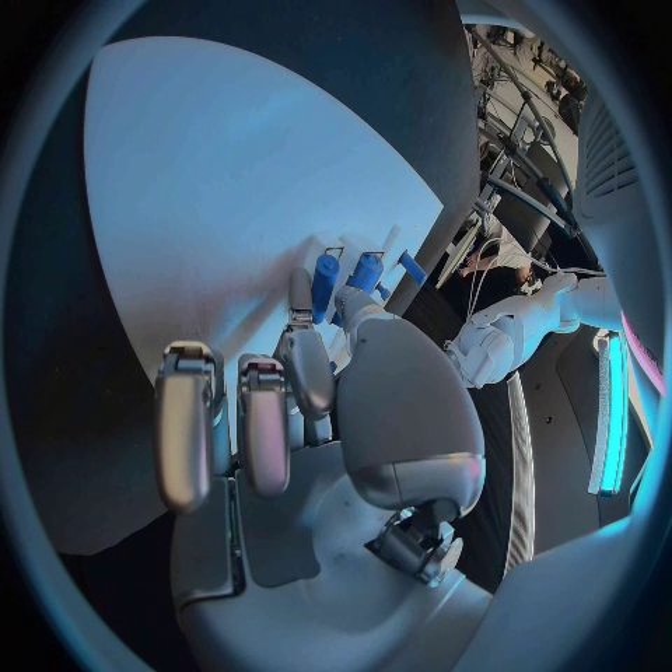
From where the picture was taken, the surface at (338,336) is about 27.8 centimeters away.
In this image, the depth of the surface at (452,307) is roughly 204.4 centimeters.
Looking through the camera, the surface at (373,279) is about 15.0 centimeters away.
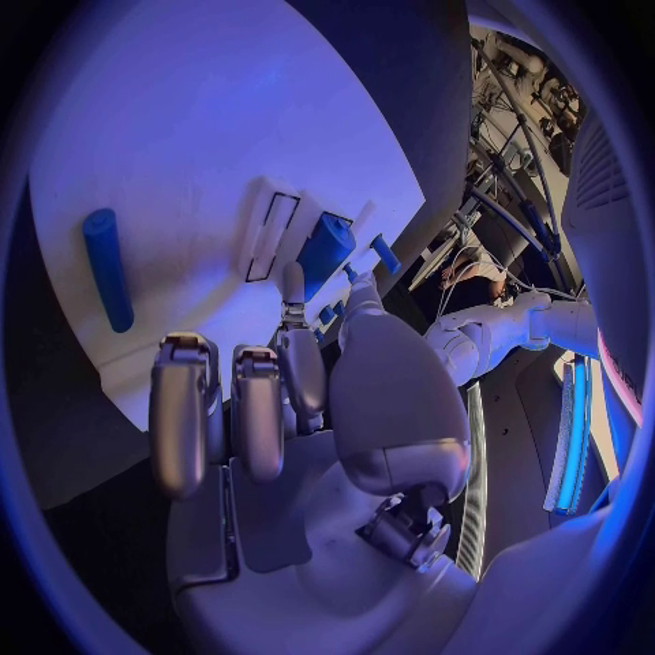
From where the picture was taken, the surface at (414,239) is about 38.3 centimeters away.
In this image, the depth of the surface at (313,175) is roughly 10.3 centimeters.
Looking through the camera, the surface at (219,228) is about 8.7 centimeters away.
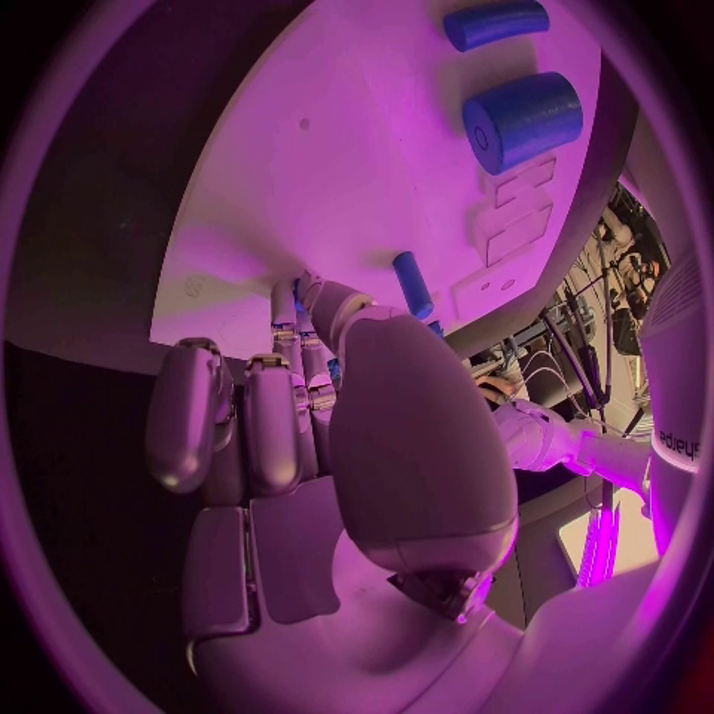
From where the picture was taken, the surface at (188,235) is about 8.3 centimeters away.
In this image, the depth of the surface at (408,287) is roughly 12.5 centimeters.
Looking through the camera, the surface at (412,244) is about 14.1 centimeters away.
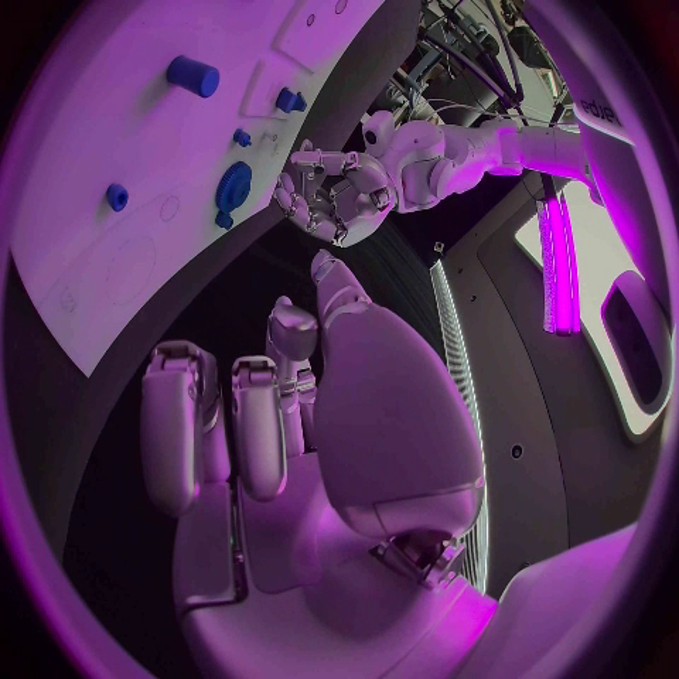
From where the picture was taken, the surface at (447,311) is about 212.4 centimeters away.
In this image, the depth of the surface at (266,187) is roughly 30.9 centimeters.
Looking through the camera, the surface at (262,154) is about 22.5 centimeters away.
